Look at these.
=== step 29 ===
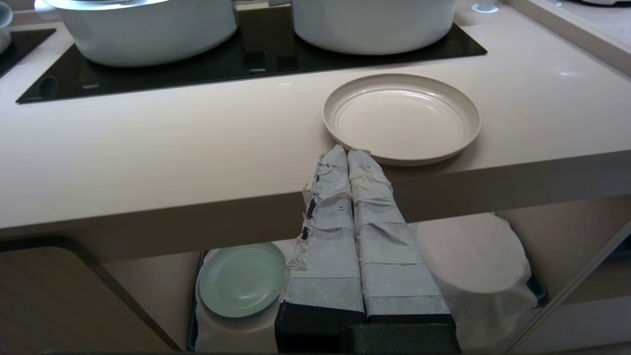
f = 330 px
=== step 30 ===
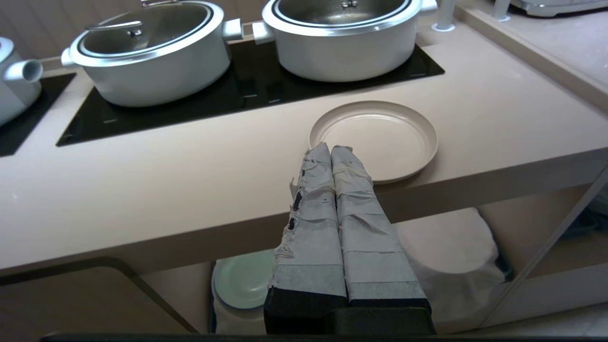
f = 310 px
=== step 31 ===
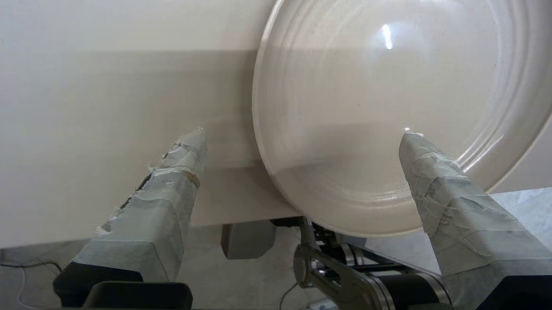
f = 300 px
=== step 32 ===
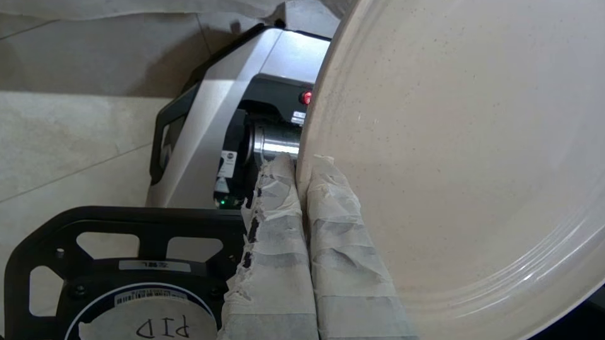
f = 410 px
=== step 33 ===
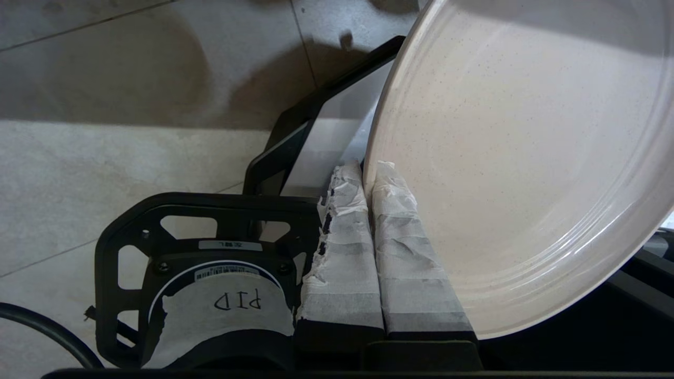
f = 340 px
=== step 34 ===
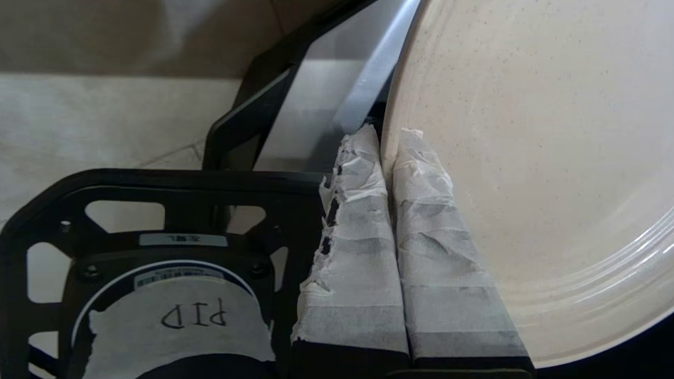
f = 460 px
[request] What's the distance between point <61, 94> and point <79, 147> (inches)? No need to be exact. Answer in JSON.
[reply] {"value_in": 3}
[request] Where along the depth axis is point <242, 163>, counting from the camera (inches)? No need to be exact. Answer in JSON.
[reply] {"value_in": 19}
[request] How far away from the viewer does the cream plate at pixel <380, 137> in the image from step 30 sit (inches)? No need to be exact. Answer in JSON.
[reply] {"value_in": 20}
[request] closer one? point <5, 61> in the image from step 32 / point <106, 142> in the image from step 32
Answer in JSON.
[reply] {"value": "point <5, 61> in the image from step 32"}
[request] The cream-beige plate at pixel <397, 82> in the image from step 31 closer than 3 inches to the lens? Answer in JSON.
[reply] {"value": false}
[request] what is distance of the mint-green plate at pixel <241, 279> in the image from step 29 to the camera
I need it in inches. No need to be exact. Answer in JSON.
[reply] {"value_in": 30}
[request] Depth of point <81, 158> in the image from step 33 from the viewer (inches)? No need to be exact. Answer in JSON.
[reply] {"value_in": 23}
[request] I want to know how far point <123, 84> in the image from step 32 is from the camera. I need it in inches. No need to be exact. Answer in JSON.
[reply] {"value_in": 38}
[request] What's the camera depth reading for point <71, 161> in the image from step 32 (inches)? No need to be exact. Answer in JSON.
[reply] {"value_in": 38}
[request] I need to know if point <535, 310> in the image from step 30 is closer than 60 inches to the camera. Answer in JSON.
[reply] {"value": true}
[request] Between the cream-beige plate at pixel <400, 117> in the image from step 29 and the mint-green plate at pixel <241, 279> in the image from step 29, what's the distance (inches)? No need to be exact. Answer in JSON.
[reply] {"value_in": 21}
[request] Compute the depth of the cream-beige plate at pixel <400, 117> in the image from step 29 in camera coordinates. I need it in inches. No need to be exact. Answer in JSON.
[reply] {"value_in": 18}
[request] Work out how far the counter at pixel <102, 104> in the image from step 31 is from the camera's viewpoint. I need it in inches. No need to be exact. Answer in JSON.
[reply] {"value_in": 6}
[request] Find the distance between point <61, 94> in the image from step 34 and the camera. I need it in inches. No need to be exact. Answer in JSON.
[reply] {"value_in": 23}
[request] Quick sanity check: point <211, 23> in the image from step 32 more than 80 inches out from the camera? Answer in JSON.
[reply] {"value": false}
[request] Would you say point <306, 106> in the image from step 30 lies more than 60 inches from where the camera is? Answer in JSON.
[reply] {"value": false}
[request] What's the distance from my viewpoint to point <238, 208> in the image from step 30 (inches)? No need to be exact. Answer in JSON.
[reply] {"value_in": 18}
